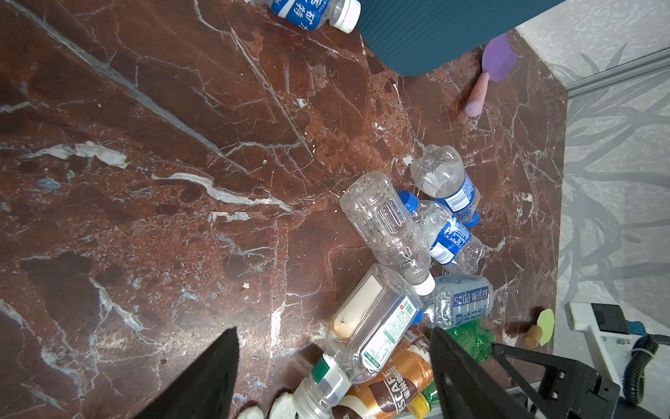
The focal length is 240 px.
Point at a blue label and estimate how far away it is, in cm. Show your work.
Location: (454, 234)
Edges: (435, 259), (463, 225)
Size in the image = sqrt((463 - 435)^2 + (259 - 225)^2) = 44 px
Actual size: about 5.8 cm
Depth = focal length * actual size / size in the image = 240 * 5.8 / 44 = 31.6 cm
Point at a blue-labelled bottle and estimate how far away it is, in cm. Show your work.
Location: (308, 13)
Edges: (278, 16), (359, 16)
Size in the image = 359 - 278 = 81 px
Actual size: about 8.6 cm
Depth = focal length * actual size / size in the image = 240 * 8.6 / 81 = 25.5 cm
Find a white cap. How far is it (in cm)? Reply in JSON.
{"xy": [350, 15], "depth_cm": 25.2}
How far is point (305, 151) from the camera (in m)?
0.269
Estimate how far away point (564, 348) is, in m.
0.595
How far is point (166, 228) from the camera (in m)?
0.205
